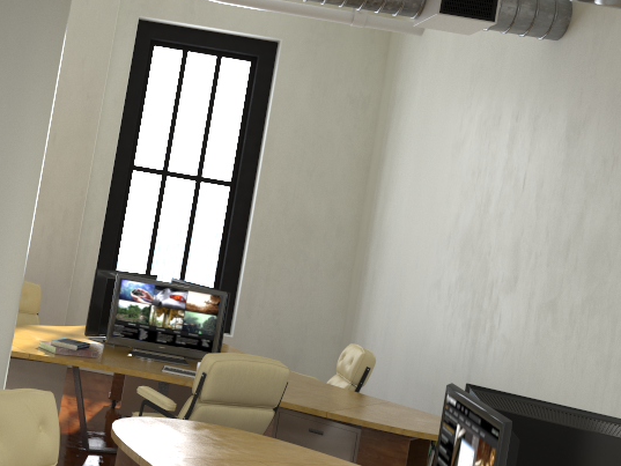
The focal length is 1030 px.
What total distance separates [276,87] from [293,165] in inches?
34.8

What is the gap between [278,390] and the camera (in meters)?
6.29

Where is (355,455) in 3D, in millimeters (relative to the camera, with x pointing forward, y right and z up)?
(6807, 249, -1375)

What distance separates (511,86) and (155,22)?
14.4 feet

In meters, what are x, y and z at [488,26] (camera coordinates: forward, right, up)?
(7.56, 1.17, 1.42)

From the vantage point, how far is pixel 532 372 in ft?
24.9

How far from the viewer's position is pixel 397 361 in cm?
1005

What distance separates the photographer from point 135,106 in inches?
449

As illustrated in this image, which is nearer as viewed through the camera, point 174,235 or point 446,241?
point 446,241

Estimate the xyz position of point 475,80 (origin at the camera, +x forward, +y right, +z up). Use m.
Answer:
(9.35, 1.34, 1.30)

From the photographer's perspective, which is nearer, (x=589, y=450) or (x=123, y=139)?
(x=589, y=450)

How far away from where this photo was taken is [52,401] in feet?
11.9

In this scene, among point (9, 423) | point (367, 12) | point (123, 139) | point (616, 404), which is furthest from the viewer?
point (123, 139)

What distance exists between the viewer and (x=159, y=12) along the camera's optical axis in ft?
37.0

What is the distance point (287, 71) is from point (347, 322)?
2.80m

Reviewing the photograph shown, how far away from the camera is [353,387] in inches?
328

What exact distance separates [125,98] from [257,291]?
2.58 metres

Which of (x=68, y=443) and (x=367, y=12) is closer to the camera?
(x=68, y=443)

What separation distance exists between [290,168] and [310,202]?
434 mm

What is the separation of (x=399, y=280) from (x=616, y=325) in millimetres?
3741

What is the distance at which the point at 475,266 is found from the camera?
8.73m

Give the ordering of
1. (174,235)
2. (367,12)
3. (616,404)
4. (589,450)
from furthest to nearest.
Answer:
1. (174,235)
2. (367,12)
3. (616,404)
4. (589,450)

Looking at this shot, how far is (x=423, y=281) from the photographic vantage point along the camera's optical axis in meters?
9.74
